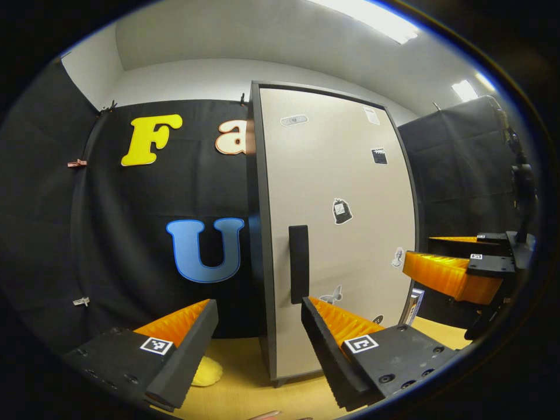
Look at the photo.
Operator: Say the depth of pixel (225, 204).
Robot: 72.9 centimetres
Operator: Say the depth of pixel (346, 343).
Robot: 6.8 centimetres
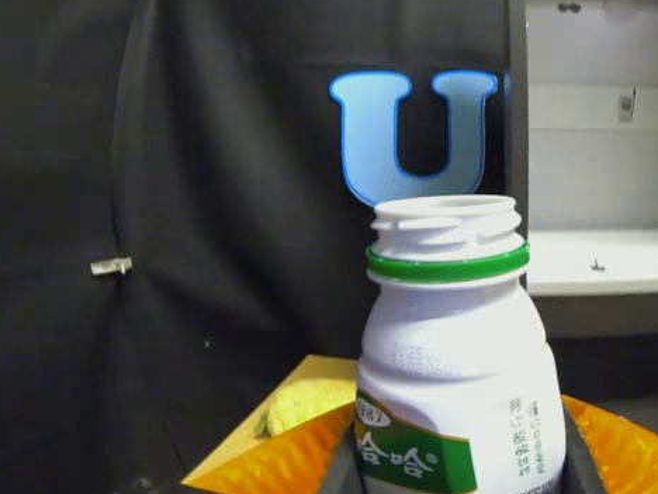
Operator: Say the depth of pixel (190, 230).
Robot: 96.5 centimetres
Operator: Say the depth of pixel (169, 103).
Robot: 91.7 centimetres
